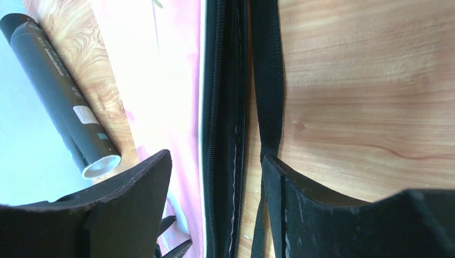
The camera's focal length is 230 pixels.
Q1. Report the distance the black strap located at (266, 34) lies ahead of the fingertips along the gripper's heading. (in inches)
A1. 2.3 in

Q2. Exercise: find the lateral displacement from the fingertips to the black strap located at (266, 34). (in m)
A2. Right 0.032 m

